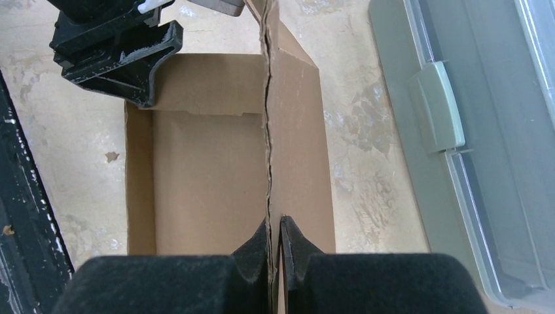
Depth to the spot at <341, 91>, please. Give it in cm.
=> 41.1
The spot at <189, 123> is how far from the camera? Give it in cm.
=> 34.5
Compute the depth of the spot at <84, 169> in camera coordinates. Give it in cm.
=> 35.9
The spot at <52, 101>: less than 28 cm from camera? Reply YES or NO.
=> NO
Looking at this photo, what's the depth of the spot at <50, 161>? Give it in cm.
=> 35.6
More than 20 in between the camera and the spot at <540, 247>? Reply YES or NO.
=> NO
